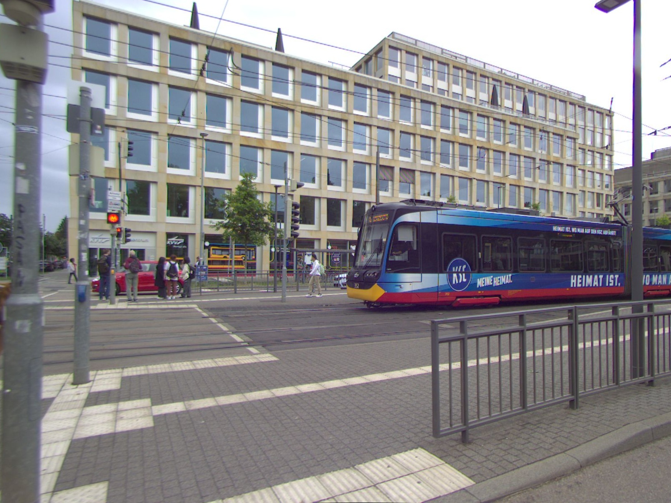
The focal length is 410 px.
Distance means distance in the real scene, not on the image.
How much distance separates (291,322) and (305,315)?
179cm

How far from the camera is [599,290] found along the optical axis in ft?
55.1

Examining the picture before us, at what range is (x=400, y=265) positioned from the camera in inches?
501

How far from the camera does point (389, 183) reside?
139 feet

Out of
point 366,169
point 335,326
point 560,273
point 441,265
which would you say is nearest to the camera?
point 335,326

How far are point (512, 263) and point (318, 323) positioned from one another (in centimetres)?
813

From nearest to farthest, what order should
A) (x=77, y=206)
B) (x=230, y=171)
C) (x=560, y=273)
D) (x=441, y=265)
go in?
(x=441, y=265)
(x=560, y=273)
(x=77, y=206)
(x=230, y=171)

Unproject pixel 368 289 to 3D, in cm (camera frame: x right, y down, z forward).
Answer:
(105, 112, 1276)

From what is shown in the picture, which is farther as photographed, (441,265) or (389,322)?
(441,265)

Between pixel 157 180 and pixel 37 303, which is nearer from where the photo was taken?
pixel 37 303

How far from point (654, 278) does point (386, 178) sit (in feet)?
88.6

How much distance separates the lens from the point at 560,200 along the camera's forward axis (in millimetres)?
53970

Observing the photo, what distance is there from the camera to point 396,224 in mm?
12708

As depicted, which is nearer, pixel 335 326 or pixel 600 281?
pixel 335 326

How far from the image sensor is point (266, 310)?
12488 millimetres

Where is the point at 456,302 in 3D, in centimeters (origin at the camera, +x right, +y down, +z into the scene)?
(403, 162, 1346)

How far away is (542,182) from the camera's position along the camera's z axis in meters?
52.3

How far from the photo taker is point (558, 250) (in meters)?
19.1

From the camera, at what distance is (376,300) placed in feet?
43.3

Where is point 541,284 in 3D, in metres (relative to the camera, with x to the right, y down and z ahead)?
(7.80, 1.19, 15.14)

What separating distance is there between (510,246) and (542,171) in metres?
44.5

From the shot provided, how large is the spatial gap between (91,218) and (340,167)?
2085 cm

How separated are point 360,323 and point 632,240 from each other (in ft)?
20.8
